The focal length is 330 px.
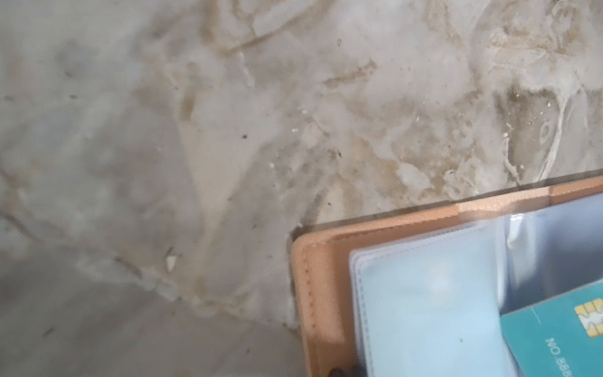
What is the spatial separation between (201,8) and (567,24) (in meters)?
0.140

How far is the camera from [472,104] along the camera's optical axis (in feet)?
0.369

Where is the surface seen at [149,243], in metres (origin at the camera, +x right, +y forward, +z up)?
(-0.037, 0.087, -0.013)

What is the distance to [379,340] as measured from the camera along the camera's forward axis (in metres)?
0.097

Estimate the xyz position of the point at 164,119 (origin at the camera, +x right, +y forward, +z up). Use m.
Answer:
(-0.033, 0.089, 0.016)

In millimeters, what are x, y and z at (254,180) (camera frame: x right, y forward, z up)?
(-12, 94, 2)

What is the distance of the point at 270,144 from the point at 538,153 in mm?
105

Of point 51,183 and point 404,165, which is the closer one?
point 51,183

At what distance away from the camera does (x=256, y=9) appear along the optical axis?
0.095 m

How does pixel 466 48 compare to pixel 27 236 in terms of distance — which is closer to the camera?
pixel 27 236

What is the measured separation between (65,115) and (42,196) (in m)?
0.018

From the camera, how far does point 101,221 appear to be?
8.5 centimetres

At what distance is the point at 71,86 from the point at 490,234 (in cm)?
12.5

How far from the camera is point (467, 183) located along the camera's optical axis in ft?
0.365

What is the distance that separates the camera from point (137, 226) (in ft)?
0.285

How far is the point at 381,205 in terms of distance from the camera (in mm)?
103

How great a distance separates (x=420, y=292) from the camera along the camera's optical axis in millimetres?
100

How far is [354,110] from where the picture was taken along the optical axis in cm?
10.1

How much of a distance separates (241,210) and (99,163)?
3.4cm

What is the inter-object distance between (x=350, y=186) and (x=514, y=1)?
0.310 ft
